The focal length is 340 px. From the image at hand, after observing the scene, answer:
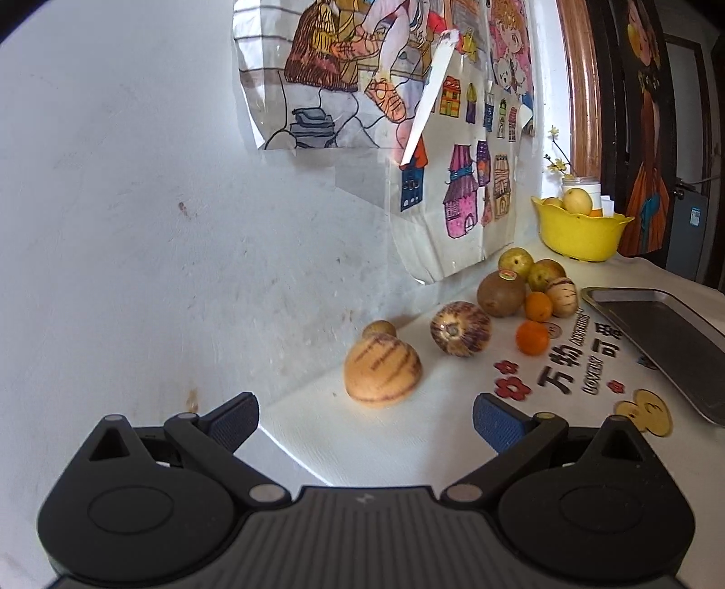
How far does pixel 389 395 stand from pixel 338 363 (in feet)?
0.247

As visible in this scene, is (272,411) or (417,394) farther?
(417,394)

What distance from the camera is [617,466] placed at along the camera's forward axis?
2.22 inches

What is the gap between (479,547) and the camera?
4.4cm

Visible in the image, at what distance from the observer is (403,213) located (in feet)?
0.989

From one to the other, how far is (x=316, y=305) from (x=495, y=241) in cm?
33.2

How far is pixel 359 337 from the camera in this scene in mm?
304

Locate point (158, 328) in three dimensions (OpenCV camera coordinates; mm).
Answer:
(-118, 8, 166)

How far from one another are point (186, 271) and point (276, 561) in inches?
6.66

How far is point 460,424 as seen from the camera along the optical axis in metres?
0.217

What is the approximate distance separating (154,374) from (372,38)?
0.296 m

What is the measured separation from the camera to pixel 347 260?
0.881 feet

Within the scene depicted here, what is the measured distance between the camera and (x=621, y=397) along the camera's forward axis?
21.9 centimetres

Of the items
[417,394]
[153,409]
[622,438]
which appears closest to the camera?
[622,438]

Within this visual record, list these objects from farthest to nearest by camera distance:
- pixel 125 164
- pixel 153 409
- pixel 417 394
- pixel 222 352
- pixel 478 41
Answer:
pixel 478 41, pixel 417 394, pixel 222 352, pixel 153 409, pixel 125 164

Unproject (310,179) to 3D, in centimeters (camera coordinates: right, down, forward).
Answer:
(-3.8, -9.3, 21.7)

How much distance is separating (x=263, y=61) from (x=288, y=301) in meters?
0.165

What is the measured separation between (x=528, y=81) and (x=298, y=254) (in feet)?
1.988

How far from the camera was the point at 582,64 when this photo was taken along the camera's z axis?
46.9cm

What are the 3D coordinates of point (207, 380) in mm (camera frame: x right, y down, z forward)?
(-103, 43, 199)

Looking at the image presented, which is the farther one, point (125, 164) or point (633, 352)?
point (633, 352)

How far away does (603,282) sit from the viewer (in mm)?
456
